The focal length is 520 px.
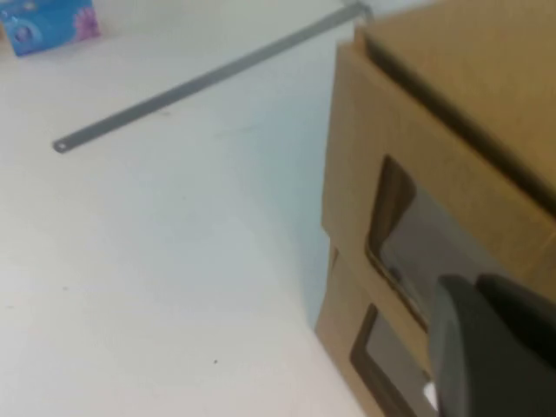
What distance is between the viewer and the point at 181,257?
0.535 metres

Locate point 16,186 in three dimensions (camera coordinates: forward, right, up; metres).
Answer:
(0.613, -0.294, 0.033)

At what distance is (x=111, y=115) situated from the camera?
0.702m

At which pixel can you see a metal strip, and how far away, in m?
(208,78), 0.756 m

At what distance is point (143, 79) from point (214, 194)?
266 millimetres

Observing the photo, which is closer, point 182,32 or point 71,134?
point 71,134

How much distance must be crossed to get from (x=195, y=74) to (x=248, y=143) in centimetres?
17.9

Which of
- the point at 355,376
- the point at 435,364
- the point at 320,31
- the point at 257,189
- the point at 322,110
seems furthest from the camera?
the point at 320,31

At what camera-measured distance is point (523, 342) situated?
8.0 cm

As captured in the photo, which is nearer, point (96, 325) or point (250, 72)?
point (96, 325)

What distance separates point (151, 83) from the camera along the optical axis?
75.6cm

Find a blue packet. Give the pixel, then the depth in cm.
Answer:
(52, 21), 79.0 cm

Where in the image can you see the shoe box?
(356, 173)

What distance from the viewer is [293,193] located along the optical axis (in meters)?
0.598

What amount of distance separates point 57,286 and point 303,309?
0.240 metres

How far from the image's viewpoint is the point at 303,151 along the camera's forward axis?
25.53 inches

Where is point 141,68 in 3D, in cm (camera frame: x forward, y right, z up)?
(78.4, -19.3, 21.8)

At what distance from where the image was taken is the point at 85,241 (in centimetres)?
55.4

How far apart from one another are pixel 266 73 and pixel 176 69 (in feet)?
0.436

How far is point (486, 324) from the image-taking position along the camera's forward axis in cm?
8.4
